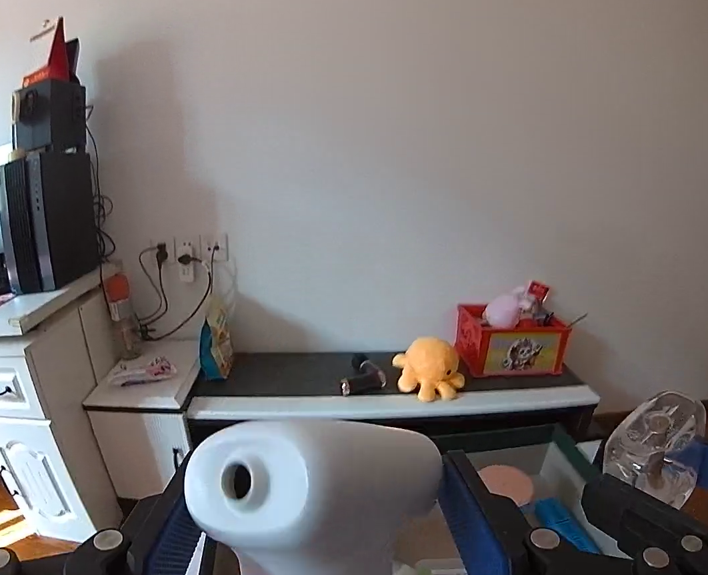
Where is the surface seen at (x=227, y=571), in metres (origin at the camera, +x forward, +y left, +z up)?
(0.197, 0.076, -0.170)

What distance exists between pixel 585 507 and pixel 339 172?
1.184m

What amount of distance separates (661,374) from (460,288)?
1209mm

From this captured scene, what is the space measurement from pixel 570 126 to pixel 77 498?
6.319ft

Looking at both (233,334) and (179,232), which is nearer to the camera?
(179,232)

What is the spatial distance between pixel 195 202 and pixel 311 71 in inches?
21.02

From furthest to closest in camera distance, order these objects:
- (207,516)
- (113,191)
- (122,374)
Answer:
(113,191), (122,374), (207,516)

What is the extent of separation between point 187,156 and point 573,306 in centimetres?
142.4

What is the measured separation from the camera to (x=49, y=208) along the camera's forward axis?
0.825 m

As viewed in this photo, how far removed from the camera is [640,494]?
8.9cm

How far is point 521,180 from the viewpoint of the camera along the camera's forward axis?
1267mm

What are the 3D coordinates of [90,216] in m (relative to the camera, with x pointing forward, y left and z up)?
(1.042, 0.779, 0.242)

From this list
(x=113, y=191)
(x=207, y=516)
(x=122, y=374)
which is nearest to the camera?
(x=207, y=516)

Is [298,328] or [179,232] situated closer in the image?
[179,232]

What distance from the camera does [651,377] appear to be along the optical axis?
5.048ft

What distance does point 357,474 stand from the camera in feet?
0.246

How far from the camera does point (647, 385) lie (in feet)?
5.083

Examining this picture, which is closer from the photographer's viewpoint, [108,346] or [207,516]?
[207,516]

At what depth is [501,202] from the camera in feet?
4.200

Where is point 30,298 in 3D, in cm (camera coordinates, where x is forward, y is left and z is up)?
(80.8, 81.5, 0.7)

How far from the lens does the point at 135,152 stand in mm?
1112

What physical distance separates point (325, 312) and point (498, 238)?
2.040 ft

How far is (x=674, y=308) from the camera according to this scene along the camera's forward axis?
1457 mm
